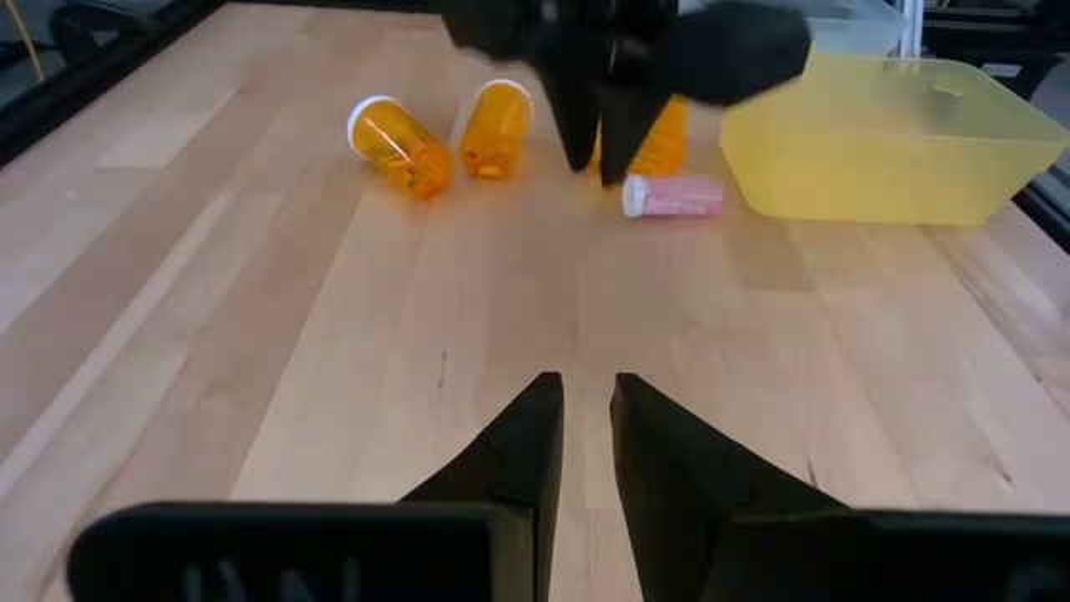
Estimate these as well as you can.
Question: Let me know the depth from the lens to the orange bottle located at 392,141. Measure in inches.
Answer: about 13.7 inches

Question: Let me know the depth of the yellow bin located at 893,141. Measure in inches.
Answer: about 12.5 inches

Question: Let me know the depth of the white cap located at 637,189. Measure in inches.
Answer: about 13.3 inches

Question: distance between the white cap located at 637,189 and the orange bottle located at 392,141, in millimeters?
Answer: about 161 millimeters

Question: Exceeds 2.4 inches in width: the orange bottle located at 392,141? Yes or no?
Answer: no

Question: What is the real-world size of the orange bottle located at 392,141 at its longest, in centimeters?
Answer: about 7.9 centimeters

